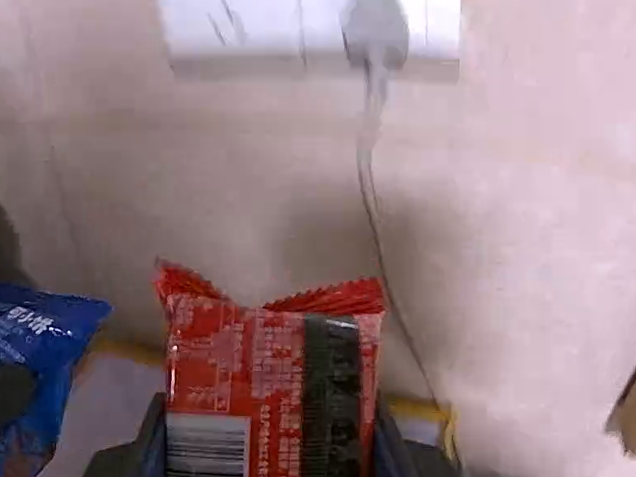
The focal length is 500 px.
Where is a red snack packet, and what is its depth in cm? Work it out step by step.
Pixel: (271, 387)
Edges: (167, 428), (371, 444)
Size in pixels = sqrt((371 - 167)^2 + (444 - 428)^2) = 205 px
Actual size: about 4.3 cm
Depth = focal length * actual size / size in pixels = 500 * 4.3 / 205 = 10.5 cm
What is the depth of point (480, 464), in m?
0.417
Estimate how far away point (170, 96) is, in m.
0.306
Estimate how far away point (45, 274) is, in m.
0.470
